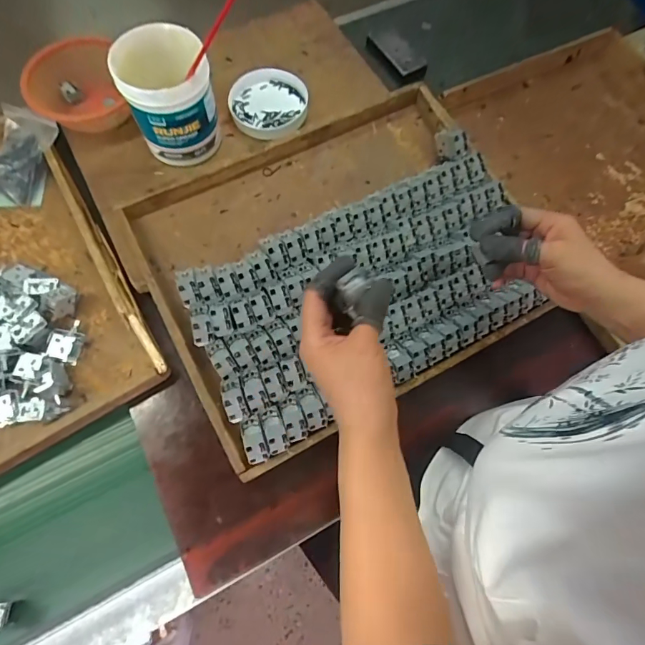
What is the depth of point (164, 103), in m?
0.532
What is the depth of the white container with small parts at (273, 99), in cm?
68.6
